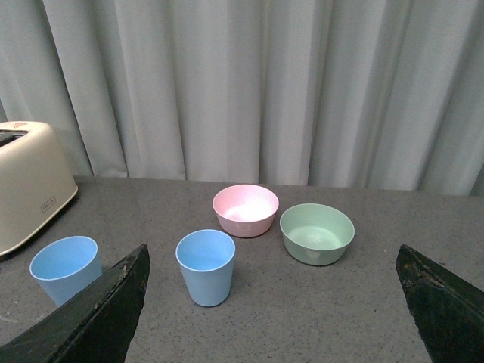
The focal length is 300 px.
Query: Quick one: lateral offset from the jaws to the blue cup @ (206, 252)?
A. 6.2cm right B. 6.2cm left
Result: B
Query: Operator here: in the gripper camera, should I jog up or down to aim at the blue cup @ (206, 252)?
A. up B. down
Result: B
